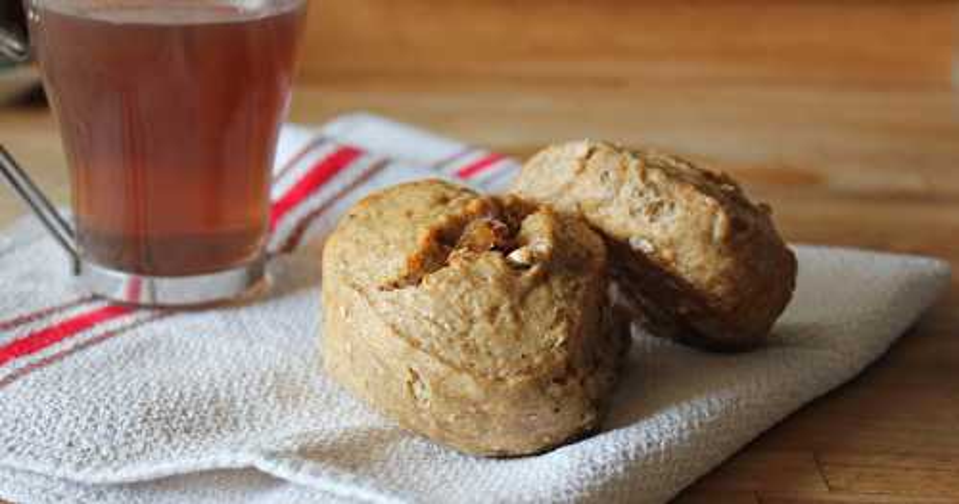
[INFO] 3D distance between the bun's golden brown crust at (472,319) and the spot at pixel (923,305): 6.7 inches.
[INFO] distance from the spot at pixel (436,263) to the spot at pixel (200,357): 3.4 inches.
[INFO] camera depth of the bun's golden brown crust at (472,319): 21.3 inches.
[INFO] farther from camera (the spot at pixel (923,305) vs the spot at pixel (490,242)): The spot at pixel (923,305).
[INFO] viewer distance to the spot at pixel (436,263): 21.8 inches.
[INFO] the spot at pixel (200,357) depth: 23.9 inches.
